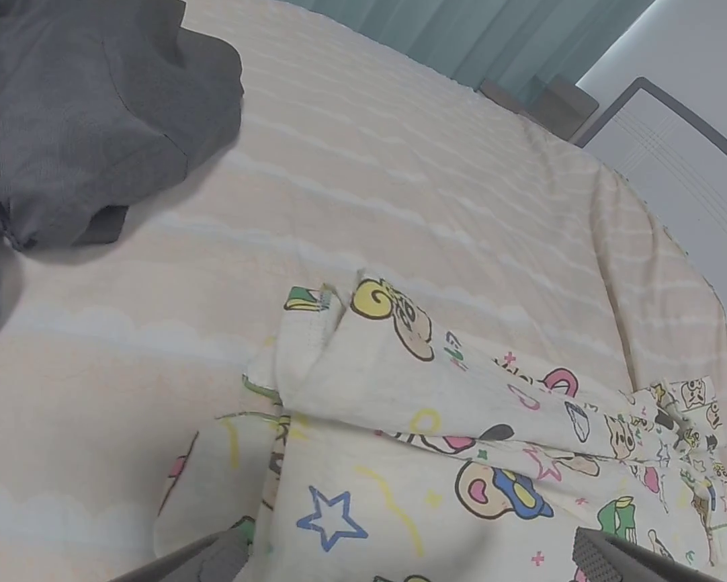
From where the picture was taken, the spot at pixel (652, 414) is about 25.3 centimetres away.
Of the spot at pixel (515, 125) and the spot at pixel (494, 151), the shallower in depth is the spot at pixel (494, 151).
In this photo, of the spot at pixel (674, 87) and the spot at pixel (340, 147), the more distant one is the spot at pixel (674, 87).
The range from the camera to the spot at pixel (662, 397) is 30.0 centimetres.
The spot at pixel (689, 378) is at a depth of 41.3 centimetres.
